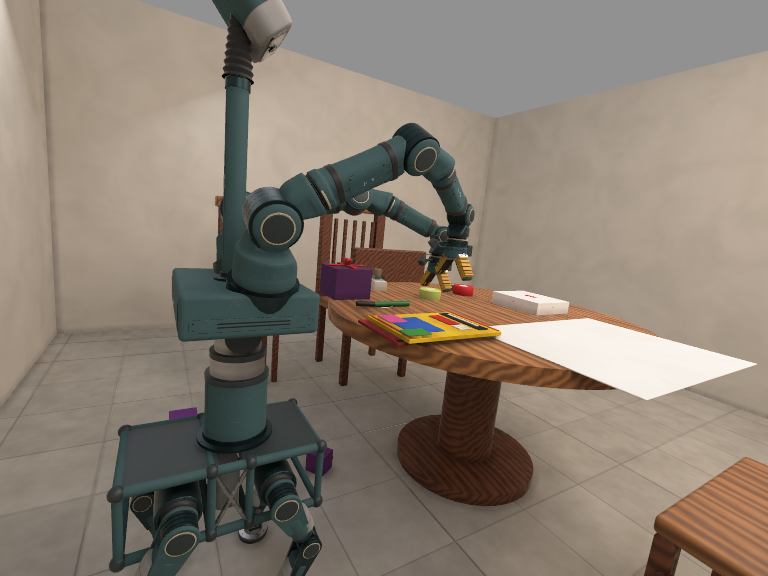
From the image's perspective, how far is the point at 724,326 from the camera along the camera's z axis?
9.502 ft

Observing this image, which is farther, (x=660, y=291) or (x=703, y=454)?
(x=660, y=291)

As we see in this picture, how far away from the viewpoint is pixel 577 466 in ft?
6.222

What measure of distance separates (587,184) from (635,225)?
658 mm

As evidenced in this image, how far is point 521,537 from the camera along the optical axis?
1.413 m

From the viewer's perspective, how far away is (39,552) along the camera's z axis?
117.0 cm

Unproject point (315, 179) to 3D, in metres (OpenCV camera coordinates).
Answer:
(-0.143, -0.226, 0.780)

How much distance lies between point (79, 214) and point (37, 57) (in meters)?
1.062

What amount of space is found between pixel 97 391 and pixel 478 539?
218.4 cm

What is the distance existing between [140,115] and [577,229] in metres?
4.146

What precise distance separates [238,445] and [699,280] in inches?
142.27

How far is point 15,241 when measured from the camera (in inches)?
83.96

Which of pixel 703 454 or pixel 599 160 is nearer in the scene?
pixel 703 454

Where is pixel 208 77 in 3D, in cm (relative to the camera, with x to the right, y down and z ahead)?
(-148.9, -178.6, 317.2)

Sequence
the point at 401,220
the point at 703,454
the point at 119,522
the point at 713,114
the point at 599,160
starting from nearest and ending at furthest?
the point at 119,522, the point at 401,220, the point at 703,454, the point at 713,114, the point at 599,160

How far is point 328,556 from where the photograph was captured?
1254 millimetres

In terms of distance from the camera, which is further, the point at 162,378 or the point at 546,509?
the point at 162,378

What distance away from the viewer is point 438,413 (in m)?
2.302

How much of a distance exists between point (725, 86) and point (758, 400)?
238.5cm

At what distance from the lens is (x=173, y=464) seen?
0.906 m

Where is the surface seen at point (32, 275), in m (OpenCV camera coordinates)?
(-2.273, -0.081, 2.418)

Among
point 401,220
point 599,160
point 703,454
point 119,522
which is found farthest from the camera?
point 599,160

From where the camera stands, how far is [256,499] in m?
1.284
